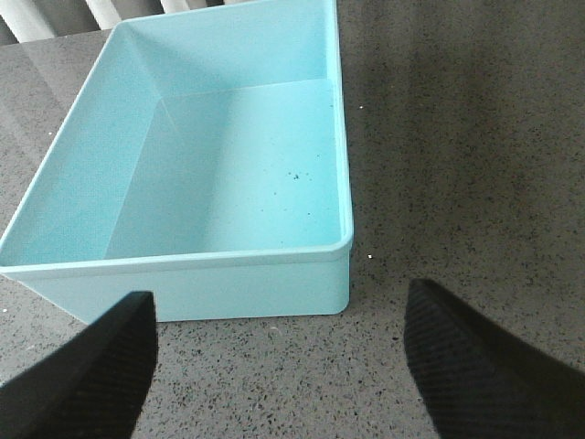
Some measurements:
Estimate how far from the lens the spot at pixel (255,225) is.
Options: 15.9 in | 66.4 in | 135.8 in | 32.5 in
15.9 in

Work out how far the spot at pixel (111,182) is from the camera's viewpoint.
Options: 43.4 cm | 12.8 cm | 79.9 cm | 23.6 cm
43.4 cm

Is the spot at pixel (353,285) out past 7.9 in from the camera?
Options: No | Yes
Yes

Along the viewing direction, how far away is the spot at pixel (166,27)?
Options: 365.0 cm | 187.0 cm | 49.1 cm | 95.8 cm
49.1 cm

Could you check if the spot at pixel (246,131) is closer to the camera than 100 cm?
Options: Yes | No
Yes

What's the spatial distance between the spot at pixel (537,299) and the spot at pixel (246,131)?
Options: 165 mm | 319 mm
319 mm

